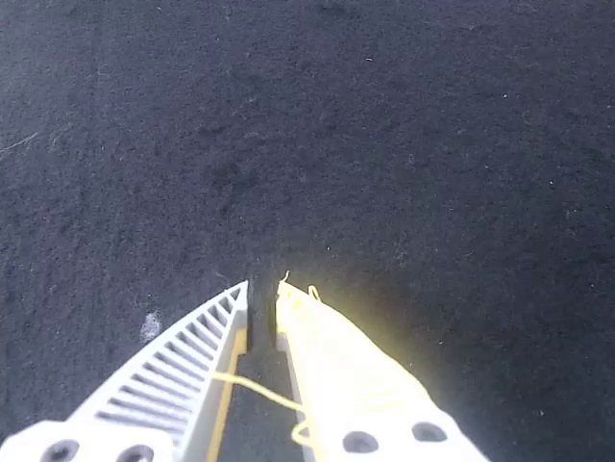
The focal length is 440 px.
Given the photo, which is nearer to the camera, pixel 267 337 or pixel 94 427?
pixel 94 427

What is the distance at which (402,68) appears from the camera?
0.240 metres

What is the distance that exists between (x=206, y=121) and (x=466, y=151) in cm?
13.8

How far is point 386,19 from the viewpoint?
260mm

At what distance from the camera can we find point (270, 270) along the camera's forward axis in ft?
0.640

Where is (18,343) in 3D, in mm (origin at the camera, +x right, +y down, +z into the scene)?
(-126, 53, 199)

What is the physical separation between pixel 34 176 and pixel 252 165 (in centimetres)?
12.6

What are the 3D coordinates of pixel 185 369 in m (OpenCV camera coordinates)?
(-0.025, 0.032, 0.097)

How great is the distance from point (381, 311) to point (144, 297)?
0.106m

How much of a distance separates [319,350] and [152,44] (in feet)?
0.827

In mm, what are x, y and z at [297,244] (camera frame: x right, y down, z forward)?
(0, 8, 199)

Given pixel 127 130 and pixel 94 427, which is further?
pixel 127 130

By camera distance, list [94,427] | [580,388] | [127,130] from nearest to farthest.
[94,427] → [580,388] → [127,130]

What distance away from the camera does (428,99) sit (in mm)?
227

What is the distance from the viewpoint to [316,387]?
0.305 ft

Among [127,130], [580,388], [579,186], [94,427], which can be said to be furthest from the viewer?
[127,130]

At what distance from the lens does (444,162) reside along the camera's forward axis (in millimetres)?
208

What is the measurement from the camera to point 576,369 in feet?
0.518

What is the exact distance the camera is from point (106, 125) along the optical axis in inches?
10.09

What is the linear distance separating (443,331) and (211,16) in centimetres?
24.2

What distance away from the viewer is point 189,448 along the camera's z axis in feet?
0.252

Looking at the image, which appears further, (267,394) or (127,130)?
(127,130)

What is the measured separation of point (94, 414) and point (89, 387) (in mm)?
117
